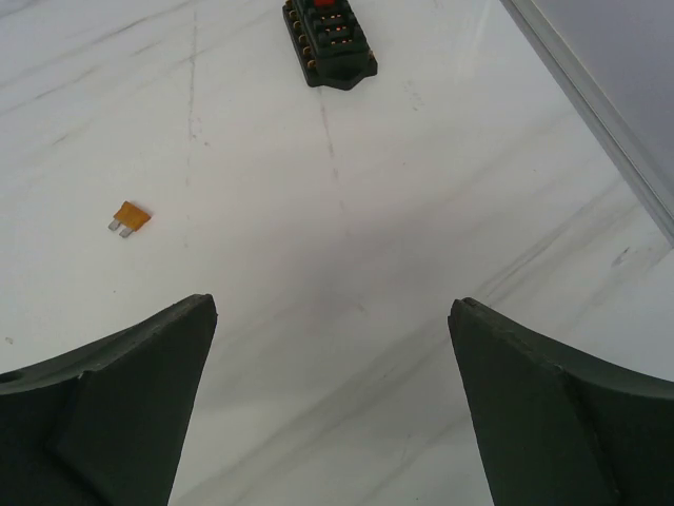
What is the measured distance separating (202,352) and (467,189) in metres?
0.18

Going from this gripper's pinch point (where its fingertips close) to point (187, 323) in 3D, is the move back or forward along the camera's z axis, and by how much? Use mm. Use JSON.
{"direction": "back", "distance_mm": 26}

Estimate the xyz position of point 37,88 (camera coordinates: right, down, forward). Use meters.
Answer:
(-0.221, -0.122, 0.298)

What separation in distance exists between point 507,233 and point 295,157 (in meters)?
0.14

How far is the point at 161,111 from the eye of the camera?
0.936 feet

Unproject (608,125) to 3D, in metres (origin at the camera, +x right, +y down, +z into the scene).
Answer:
(0.182, -0.088, 0.279)

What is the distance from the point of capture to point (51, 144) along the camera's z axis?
27.1 cm

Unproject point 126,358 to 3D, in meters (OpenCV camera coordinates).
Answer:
(-0.045, 0.022, 0.088)

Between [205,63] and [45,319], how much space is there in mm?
210

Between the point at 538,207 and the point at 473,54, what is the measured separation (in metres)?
0.14

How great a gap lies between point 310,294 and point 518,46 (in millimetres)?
259

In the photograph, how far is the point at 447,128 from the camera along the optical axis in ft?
0.90

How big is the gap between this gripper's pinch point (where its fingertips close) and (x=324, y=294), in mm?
67

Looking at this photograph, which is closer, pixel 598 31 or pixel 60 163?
pixel 60 163

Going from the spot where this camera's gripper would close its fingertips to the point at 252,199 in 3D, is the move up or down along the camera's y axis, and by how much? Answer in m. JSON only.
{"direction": "up", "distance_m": 0.051}

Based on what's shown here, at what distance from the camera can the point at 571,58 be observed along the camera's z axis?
1.049 feet

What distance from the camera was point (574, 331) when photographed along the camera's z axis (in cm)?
20.5

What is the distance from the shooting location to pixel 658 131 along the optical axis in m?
0.27

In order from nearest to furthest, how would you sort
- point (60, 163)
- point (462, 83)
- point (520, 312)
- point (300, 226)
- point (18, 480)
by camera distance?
point (18, 480), point (520, 312), point (300, 226), point (60, 163), point (462, 83)

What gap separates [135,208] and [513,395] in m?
0.22

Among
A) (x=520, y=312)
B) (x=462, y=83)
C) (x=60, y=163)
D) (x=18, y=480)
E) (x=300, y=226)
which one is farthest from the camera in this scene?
(x=462, y=83)

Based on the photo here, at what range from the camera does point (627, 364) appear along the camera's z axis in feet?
0.65

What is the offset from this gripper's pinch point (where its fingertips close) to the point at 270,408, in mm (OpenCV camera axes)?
(-26, 52, 40)

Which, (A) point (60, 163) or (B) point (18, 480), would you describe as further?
(A) point (60, 163)

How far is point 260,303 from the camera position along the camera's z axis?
21.4cm

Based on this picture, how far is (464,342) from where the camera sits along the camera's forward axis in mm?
135

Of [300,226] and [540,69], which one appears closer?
[300,226]
